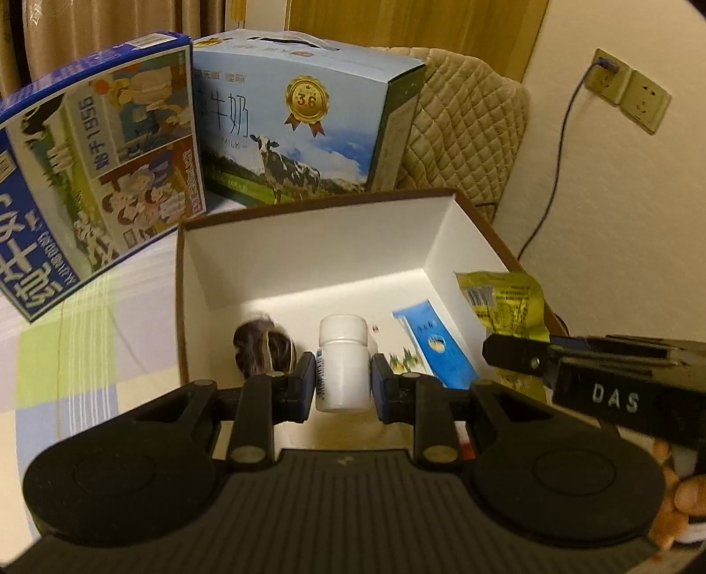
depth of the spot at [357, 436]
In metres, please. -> Depth: 0.233 m.
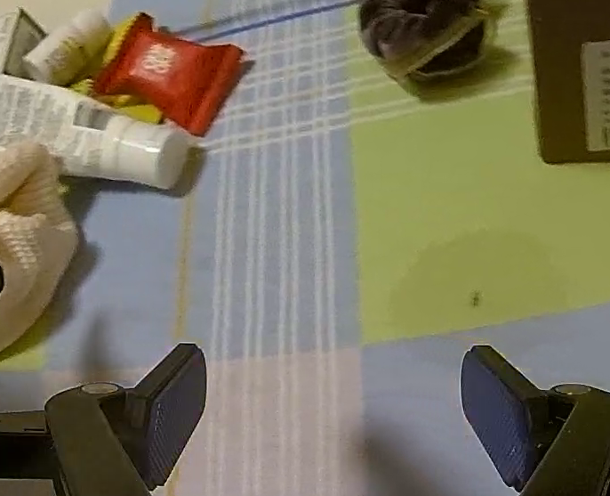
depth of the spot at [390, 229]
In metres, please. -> Depth: 0.261 m.
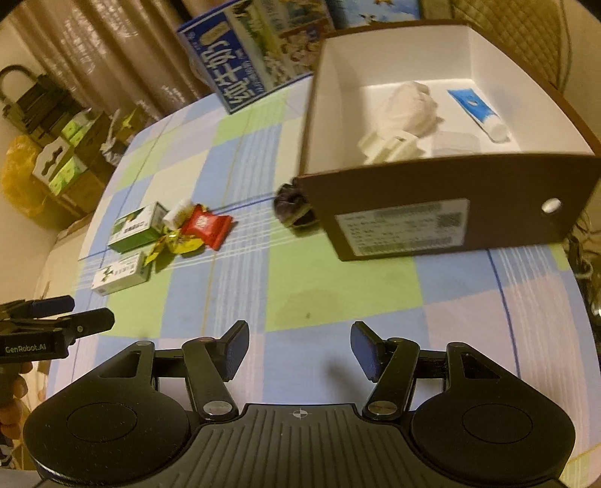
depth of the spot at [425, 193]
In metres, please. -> Depth: 0.175 m.
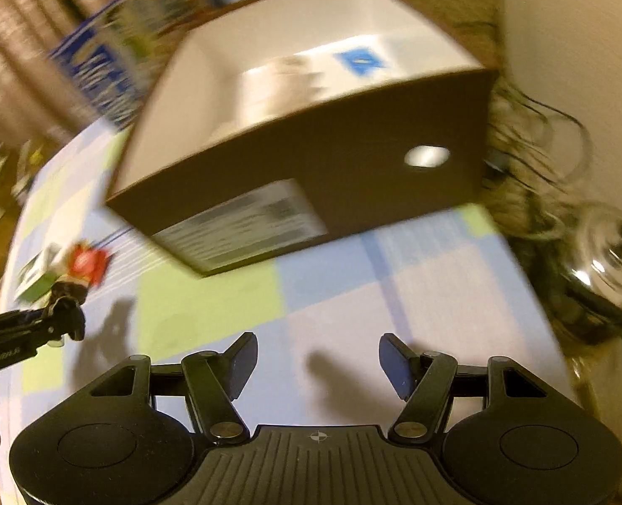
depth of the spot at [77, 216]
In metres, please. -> Depth: 0.412 m.
